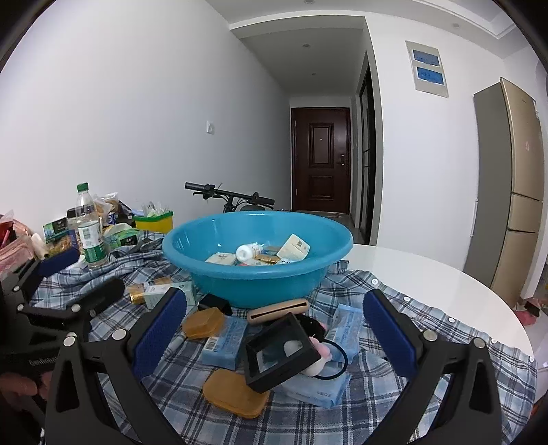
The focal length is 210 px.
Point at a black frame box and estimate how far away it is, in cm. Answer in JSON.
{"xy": [280, 353], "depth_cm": 18.7}
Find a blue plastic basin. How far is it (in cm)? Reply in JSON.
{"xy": [256, 277], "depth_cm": 23.0}
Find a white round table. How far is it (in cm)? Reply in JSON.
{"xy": [428, 274], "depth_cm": 38.6}
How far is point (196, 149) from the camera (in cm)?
129.7
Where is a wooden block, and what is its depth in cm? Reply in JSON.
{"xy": [278, 309], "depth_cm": 22.6}
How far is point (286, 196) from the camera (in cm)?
400.8
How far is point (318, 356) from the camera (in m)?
0.154
